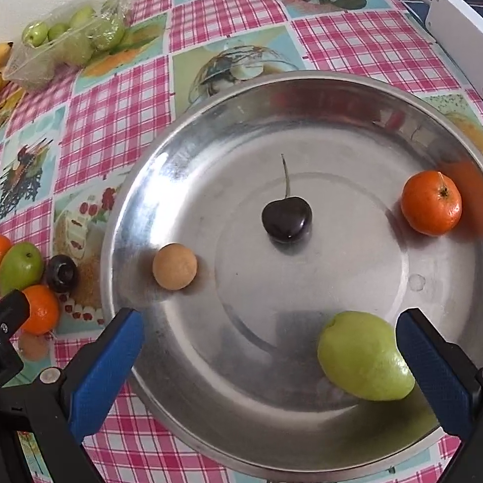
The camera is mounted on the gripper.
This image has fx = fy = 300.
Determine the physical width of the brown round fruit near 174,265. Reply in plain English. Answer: My estimate is 0.026 m.
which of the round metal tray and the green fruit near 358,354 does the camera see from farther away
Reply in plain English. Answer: It would be the round metal tray.
